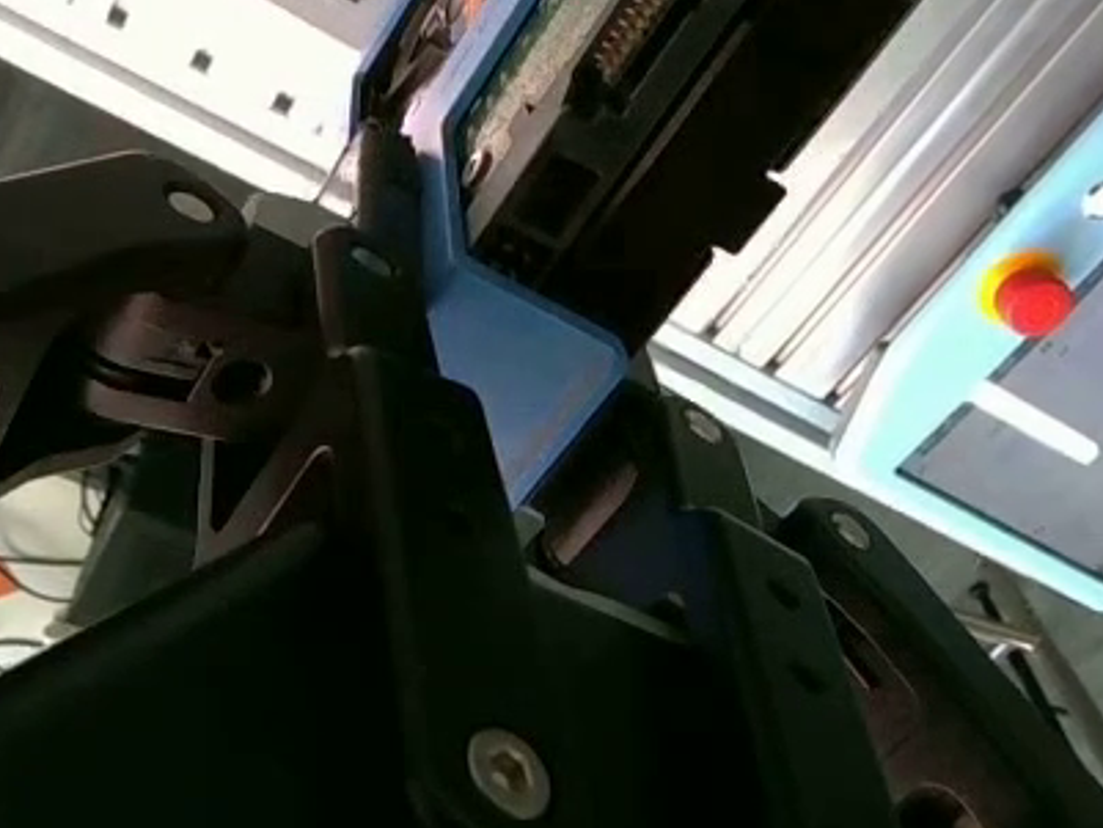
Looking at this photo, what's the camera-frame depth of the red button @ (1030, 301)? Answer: Around 18.2 inches.
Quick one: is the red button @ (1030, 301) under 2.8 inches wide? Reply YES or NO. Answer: YES.
